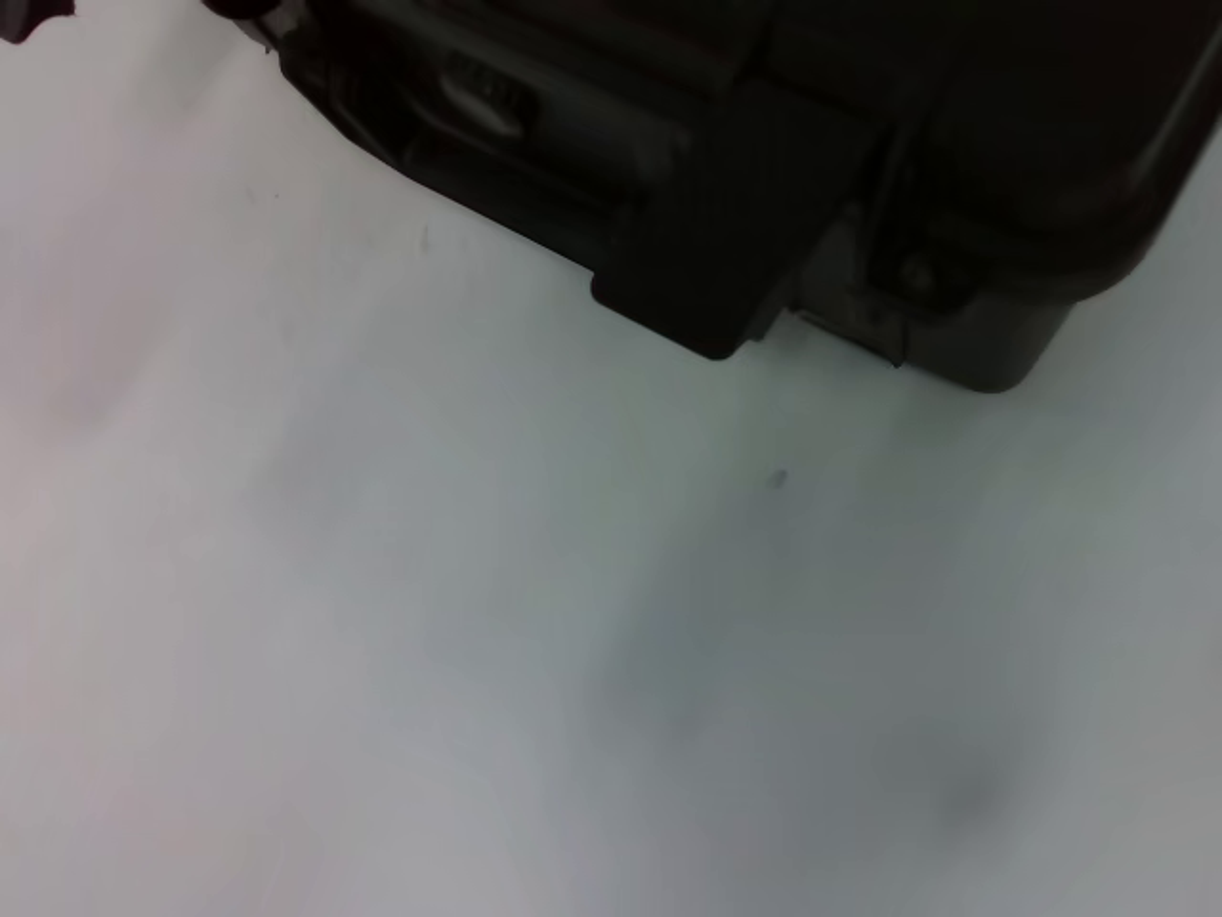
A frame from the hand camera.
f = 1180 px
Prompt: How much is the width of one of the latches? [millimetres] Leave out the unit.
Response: 25

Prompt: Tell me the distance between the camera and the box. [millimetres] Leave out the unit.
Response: 192

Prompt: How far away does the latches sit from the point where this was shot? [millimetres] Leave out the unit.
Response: 175

